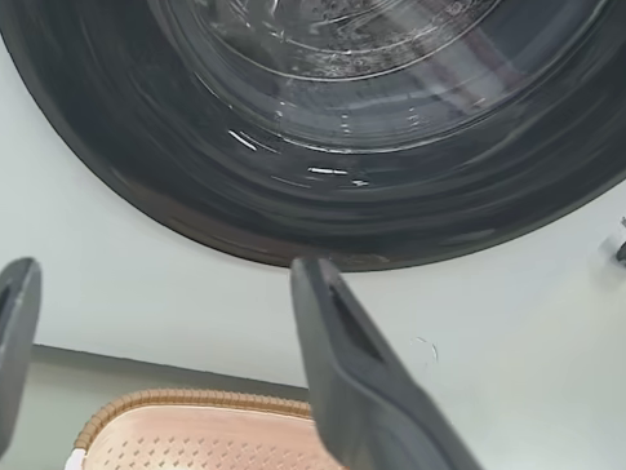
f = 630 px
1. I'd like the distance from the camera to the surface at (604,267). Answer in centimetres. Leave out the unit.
136.8
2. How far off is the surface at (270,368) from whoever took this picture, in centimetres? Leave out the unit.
63.5
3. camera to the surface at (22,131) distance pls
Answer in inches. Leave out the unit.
17.1
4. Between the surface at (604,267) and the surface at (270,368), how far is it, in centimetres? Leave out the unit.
94.9
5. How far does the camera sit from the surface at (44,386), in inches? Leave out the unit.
23.1
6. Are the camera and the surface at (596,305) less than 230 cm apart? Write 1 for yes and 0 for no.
1
